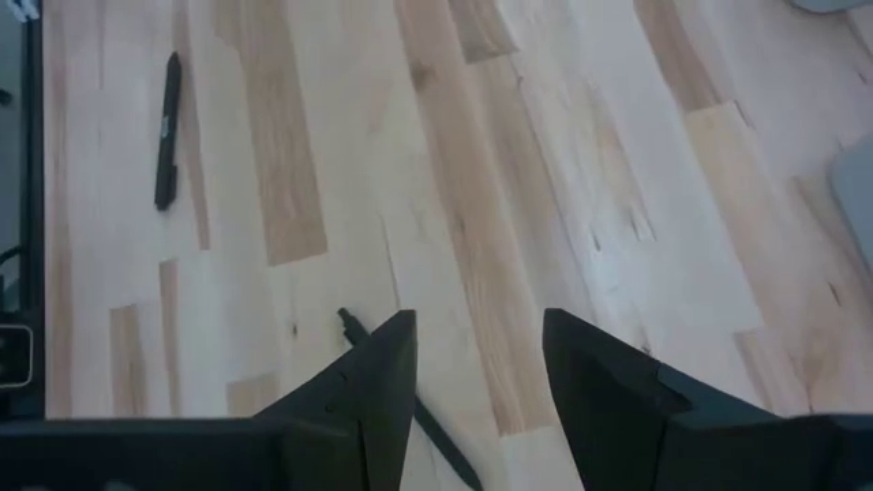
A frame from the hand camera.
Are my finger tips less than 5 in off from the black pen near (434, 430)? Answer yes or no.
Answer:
no
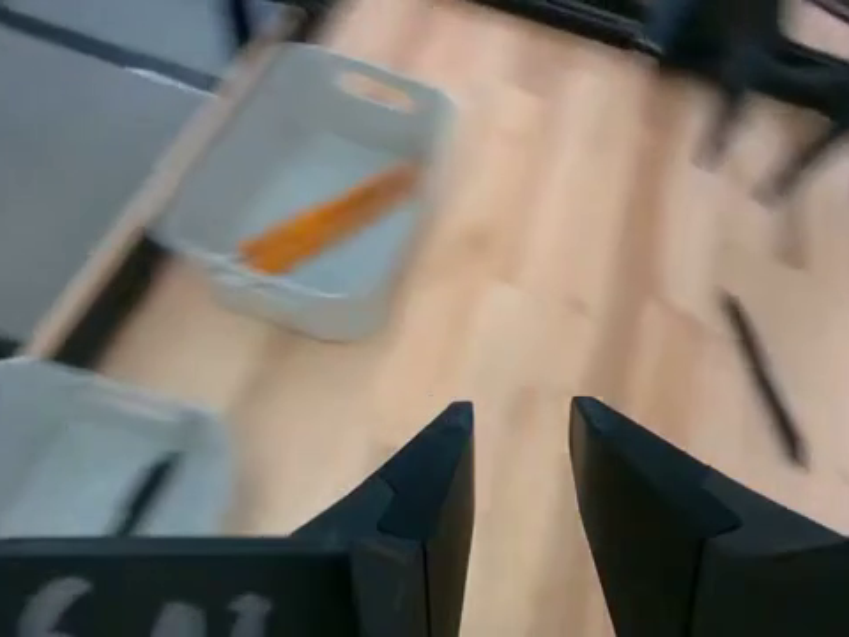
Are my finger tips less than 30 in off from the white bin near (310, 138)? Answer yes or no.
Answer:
yes
